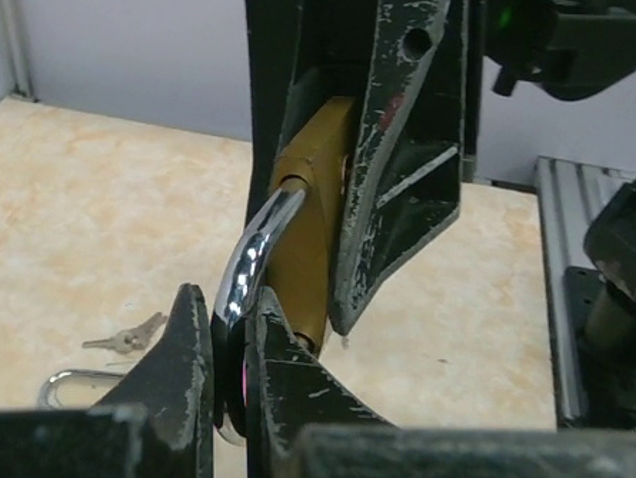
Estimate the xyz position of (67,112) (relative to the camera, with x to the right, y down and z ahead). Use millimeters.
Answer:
(-339, -172, 796)

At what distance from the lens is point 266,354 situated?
10.5 centimetres

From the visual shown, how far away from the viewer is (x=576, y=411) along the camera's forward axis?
496mm

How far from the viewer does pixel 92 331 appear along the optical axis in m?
0.503

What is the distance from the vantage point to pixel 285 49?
0.598ft

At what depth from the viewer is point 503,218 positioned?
69.2 centimetres

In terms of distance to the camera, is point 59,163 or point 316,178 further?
point 59,163

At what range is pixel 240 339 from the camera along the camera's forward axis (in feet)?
0.396

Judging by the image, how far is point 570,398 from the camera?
0.504 m

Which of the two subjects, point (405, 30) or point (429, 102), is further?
point (429, 102)

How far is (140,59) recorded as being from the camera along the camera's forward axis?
0.814m

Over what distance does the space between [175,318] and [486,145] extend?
73.0 centimetres

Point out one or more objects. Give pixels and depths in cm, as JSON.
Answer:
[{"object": "steel shackle", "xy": [256, 245], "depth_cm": 13.4}]

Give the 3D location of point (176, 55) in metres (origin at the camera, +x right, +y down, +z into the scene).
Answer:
(-0.189, -0.245, 0.798)

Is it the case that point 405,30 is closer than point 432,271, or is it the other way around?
point 405,30

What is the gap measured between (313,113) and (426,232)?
0.052m

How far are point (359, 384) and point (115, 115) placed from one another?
34.10 inches

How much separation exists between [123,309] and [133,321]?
17mm
